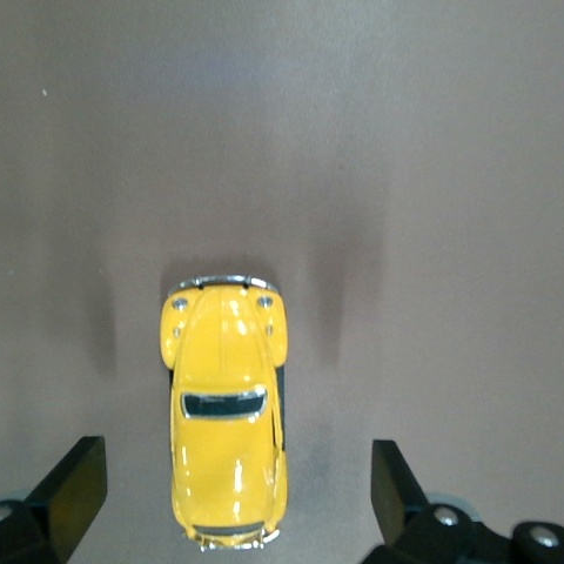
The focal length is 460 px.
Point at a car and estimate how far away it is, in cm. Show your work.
Pixel: (225, 331)
Endpoints: (170, 413), (283, 413)
Apparent size = 283 - 170 = 113 px
Physical size ≈ 4.1 cm
Distance from the camera = focal length · physical size / apparent size = 460 · 4.1 / 113 = 16.7 cm
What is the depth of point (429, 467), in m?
0.204
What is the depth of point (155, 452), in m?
0.193
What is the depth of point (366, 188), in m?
0.181
